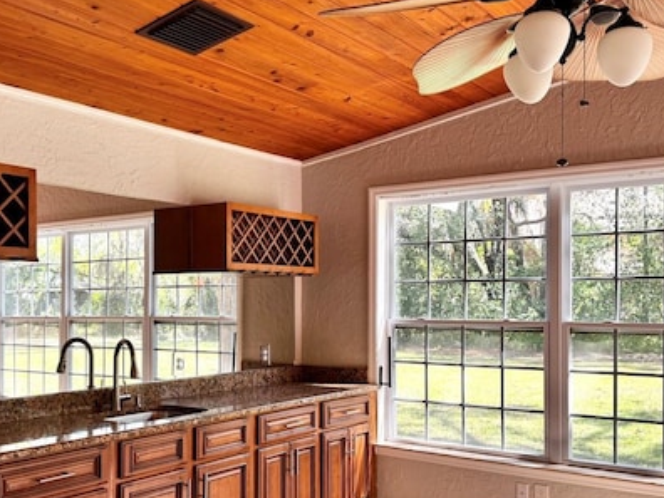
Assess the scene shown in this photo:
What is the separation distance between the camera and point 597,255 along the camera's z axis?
13.6 ft

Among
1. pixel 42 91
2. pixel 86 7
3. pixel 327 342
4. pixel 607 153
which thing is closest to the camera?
pixel 86 7

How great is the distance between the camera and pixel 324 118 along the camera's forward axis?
4.34m

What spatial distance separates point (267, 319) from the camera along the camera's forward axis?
194 inches

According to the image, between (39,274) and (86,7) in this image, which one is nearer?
(86,7)

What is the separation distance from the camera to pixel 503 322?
4.35m

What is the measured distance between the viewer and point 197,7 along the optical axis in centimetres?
286

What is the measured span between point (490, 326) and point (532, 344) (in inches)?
10.4

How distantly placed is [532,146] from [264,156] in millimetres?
1689

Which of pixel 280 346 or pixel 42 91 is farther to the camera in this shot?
pixel 280 346

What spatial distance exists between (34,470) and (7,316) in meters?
1.27

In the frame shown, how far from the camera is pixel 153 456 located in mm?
3158

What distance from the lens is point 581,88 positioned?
4.13 meters

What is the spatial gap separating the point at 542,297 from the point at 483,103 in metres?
1.20

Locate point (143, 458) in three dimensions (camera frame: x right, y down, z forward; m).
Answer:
(-0.83, 0.93, 3.11)

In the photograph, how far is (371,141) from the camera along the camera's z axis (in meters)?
4.83

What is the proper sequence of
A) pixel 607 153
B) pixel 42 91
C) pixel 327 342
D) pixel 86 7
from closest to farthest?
pixel 86 7 → pixel 42 91 → pixel 607 153 → pixel 327 342

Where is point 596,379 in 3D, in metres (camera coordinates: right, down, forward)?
(1.46, 0.73, 4.08)

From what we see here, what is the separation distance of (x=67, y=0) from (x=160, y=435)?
1.84 metres

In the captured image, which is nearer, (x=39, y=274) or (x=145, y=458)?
(x=145, y=458)

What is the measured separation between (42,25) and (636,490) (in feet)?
11.8

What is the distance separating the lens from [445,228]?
15.2 feet

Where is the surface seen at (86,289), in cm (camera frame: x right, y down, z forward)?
(-143, 23, 414)
